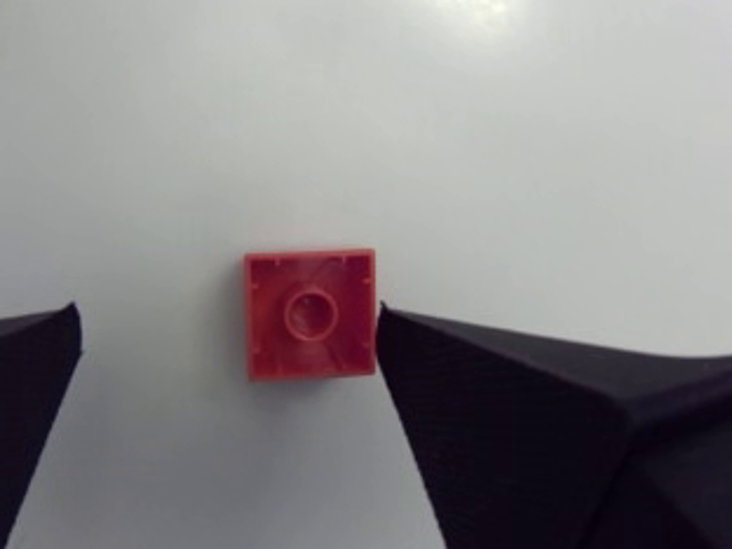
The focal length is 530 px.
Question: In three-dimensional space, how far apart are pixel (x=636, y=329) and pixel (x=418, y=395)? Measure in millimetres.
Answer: The direct distance between pixel (x=636, y=329) and pixel (x=418, y=395) works out to 119 mm.

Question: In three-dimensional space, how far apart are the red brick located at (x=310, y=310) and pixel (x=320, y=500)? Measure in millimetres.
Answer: The direct distance between the red brick located at (x=310, y=310) and pixel (x=320, y=500) works out to 69 mm.

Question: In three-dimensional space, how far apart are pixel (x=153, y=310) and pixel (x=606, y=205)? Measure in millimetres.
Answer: The direct distance between pixel (x=153, y=310) and pixel (x=606, y=205) works out to 149 mm.

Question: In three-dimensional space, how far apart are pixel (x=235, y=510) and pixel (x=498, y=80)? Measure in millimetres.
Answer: The direct distance between pixel (x=235, y=510) and pixel (x=498, y=80) works out to 156 mm.

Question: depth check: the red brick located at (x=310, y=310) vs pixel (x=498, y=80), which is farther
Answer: Depth comparison of the red brick located at (x=310, y=310) and pixel (x=498, y=80): the farther is pixel (x=498, y=80).

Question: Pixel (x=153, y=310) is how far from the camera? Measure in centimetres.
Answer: Pixel (x=153, y=310) appears at a camera distance of 14 cm.

